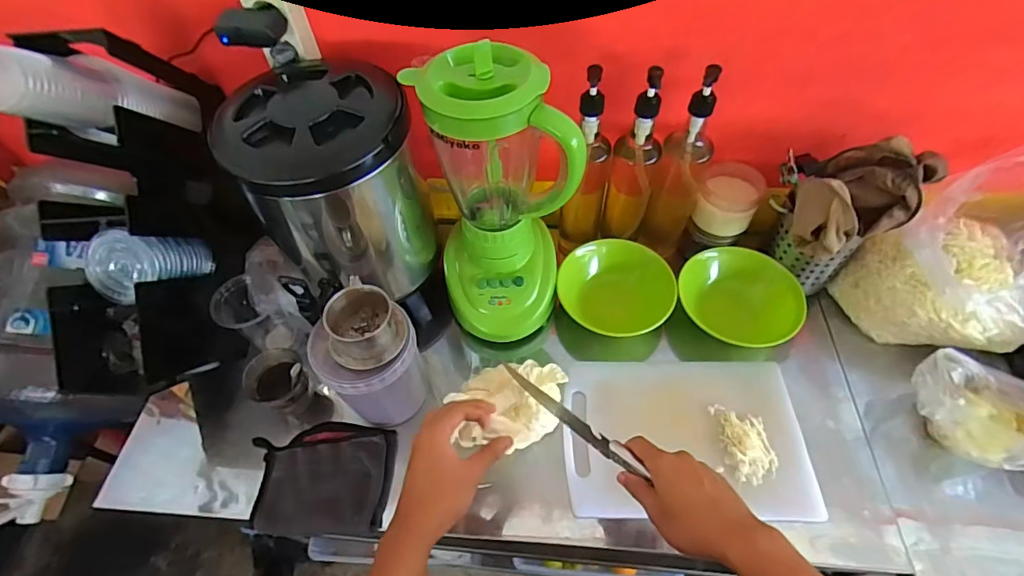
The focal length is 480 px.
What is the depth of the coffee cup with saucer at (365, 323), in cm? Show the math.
Endpoints: (330, 299), (395, 357)
Physical size ≈ 10.2 cm
Size in the image = √((395 − 330)² + (357 − 299)²) = 87 px
Distance from the camera = focal length × physical size ÷ size in the image = 480 × 10.2 ÷ 87 = 56.3 cm
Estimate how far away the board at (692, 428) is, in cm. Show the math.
Endpoints: (562, 445), (806, 445)
Physical size ≈ 32.0 cm
Size in the image = 806 − 562 = 244 px
Distance from the camera = focal length × physical size ÷ size in the image = 480 × 32.0 ÷ 244 = 63.0 cm
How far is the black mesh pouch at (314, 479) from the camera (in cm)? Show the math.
Endpoints: (252, 442), (397, 442)
Physical size ≈ 18.7 cm
Size in the image = 397 − 252 = 145 px
Distance from the camera = focal length × physical size ÷ size in the image = 480 × 18.7 ÷ 145 = 61.9 cm
